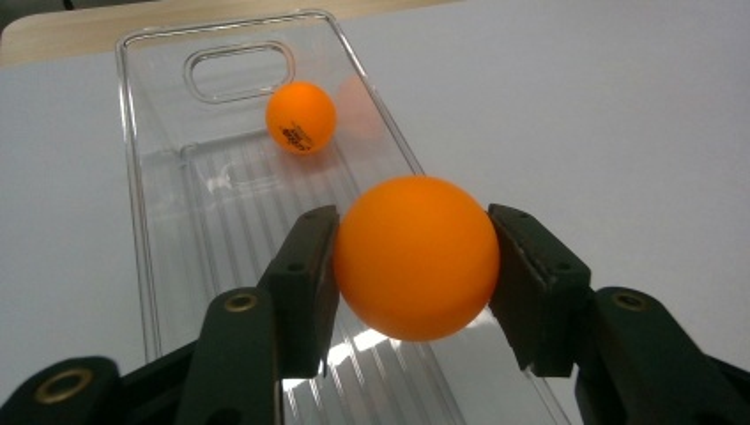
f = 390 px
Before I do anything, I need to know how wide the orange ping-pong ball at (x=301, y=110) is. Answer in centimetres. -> 3.7 cm.
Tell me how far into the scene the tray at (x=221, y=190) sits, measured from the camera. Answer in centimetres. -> 21.6 cm.
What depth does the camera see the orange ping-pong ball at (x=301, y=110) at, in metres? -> 0.203 m.
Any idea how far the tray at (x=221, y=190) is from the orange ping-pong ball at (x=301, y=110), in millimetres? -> 64 mm.
